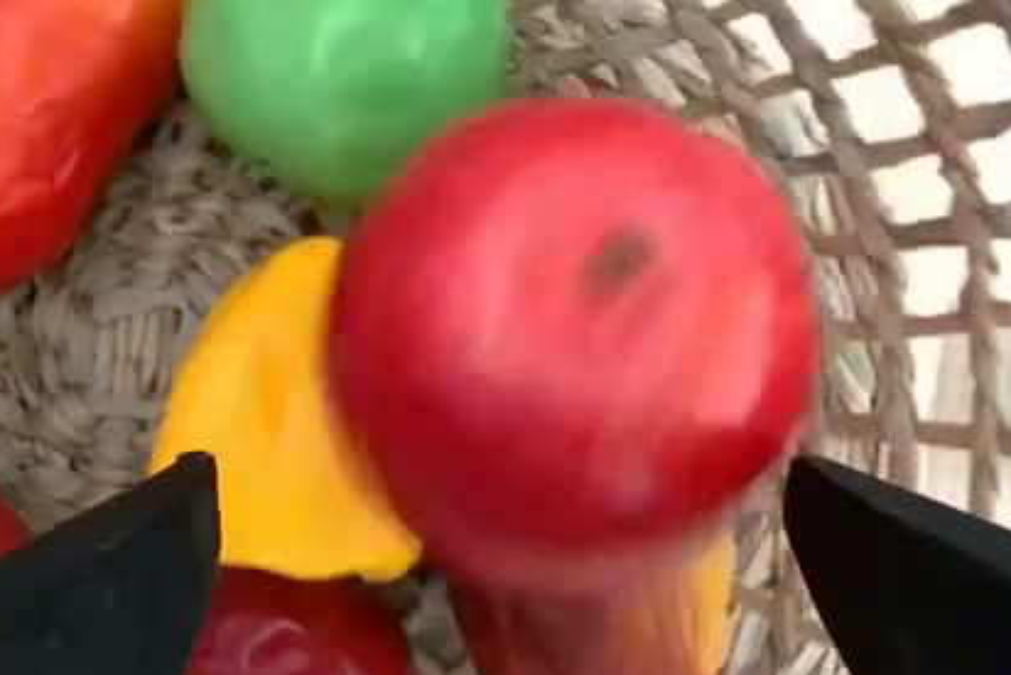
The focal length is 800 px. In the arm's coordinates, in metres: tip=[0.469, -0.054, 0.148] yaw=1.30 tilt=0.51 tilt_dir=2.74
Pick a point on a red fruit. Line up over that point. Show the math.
Red fruit: pixel (575, 347)
Spot straight below the gripper: (498, 480)
Gap right in the image ≈ 0.012 m
Gap up in the image ≈ 0.021 m
Image right, in the arm's axes = (cos(yaw), sin(yaw)) = (cos(1.30), sin(1.30)) = (0.267, 0.964)
Image up, in the arm's axes = (-sin(yaw), cos(yaw)) = (-0.964, 0.267)
Move = gap right * image right + gap up * image up = 0.012 * (0.267, 0.964) + 0.021 * (-0.964, 0.267) = (-0.017, 0.017) m
Target = tip + move = (0.469, -0.054) + (-0.017, 0.017) = (0.452, -0.037) m
Length of the move = sqrt((-0.017)^2 + 0.017^2) = 0.024 m
Lined up before moving (within 0.02 m)? 0.024 >= 0.02, so no
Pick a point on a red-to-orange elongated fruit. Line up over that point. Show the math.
Red-to-orange elongated fruit: pixel (1, 87)
Spot straight below the gripper: (498, 480)
Gap right in the image ≈ -0.106 m
Gap up in the image ≈ 0.087 m
Image right, in the arm's axes = (cos(yaw), sin(yaw)) = (cos(1.30), sin(1.30)) = (0.267, 0.964)
Image up, in the arm's axes = (-sin(yaw), cos(yaw)) = (-0.964, 0.267)
Move = gap right * image right + gap up * image up = -0.106 * (0.267, 0.964) + 0.087 * (-0.964, 0.267) = (-0.112, -0.079) m
Target = tip + move = (0.469, -0.054) + (-0.112, -0.079) = (0.357, -0.133) m
Length of the move = sqrt((-0.112)^2 + (-0.079)^2) = 0.137 m
Lined up before moving (within 0.02 m)? 0.137 >= 0.02, so no
